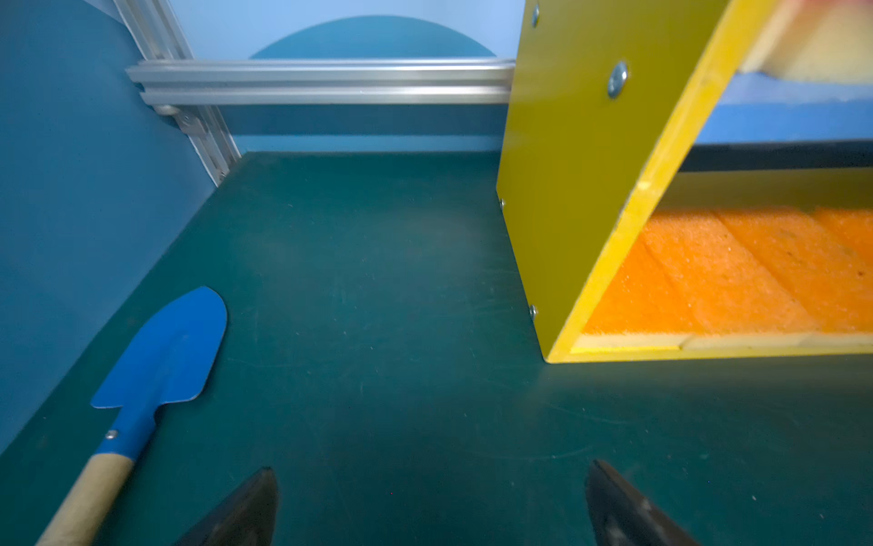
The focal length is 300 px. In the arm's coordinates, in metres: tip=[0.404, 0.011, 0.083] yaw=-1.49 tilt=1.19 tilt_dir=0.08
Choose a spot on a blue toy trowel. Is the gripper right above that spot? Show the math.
Blue toy trowel: pixel (159, 374)
Where the gripper would land: (429, 518)
Offset right in the picture ≈ -0.173 m
Offset up in the picture ≈ 0.074 m
Picture right, in the arm's axes = (cos(yaw), sin(yaw)) = (cos(-1.49), sin(-1.49)) = (0.081, -0.997)
Picture up, in the arm's axes = (-sin(yaw), cos(yaw)) = (0.997, 0.081)
Move = offset right × picture right + offset up × picture up = -0.173 × (0.081, -0.997) + 0.074 × (0.997, 0.081) = (0.060, 0.178) m
Target = tip + move = (0.404, 0.011) + (0.060, 0.178) = (0.464, 0.189) m
Distance to move = √(0.060² + 0.178²) = 0.188 m
Lined up (within 0.02 m)? 0.188 ≥ 0.02, so no
